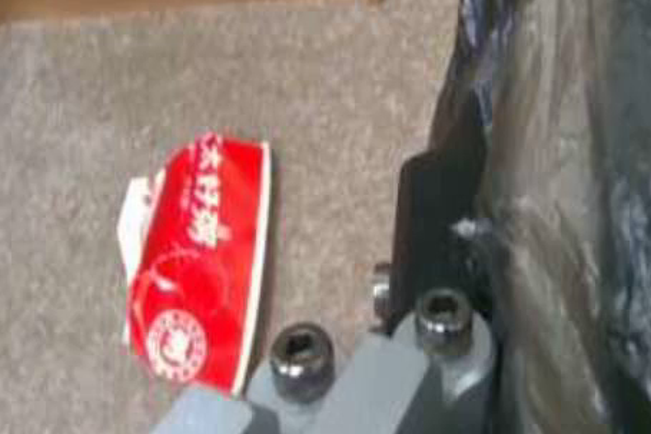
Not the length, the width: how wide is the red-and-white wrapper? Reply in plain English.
Looks like 9.9 centimeters.
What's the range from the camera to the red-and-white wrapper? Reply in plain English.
The red-and-white wrapper sits about 53.9 centimeters away.
